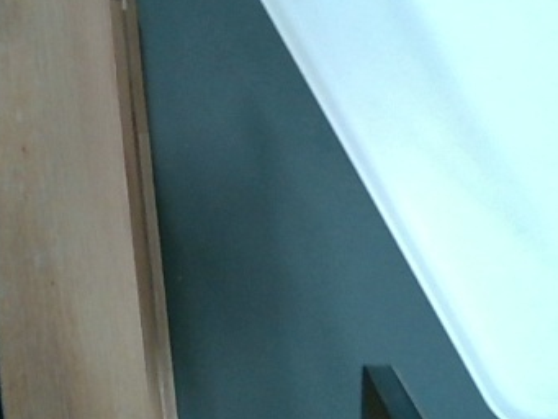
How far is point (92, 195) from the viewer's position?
21.1 centimetres

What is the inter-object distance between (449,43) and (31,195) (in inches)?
9.22

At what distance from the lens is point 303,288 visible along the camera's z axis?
0.386 metres

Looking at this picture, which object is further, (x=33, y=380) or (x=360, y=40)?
(x=360, y=40)

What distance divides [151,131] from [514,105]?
21.9 cm

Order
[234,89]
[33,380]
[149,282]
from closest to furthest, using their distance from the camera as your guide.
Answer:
[33,380] → [234,89] → [149,282]

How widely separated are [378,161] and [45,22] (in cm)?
20.9

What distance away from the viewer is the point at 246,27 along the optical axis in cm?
37.2

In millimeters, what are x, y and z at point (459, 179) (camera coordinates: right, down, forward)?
(93, -16, 341)

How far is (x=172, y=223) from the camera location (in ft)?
1.361

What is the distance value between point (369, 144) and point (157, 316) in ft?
0.586

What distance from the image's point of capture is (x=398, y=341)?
369 mm

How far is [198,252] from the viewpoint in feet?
1.347

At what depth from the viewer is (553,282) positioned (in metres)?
0.332

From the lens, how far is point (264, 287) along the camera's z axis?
396mm

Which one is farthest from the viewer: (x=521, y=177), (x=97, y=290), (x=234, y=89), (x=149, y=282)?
(x=149, y=282)

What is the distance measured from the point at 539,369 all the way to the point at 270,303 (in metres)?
0.149

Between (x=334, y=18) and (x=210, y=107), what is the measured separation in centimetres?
9.4

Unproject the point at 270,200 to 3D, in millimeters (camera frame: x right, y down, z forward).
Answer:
(-6, -6, 385)

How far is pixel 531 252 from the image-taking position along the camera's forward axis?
333mm

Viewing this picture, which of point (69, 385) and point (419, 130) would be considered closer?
point (69, 385)

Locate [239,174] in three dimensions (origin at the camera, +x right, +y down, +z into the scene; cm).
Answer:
(-2.5, -2.2, 39.1)

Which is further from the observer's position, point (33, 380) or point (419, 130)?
point (419, 130)
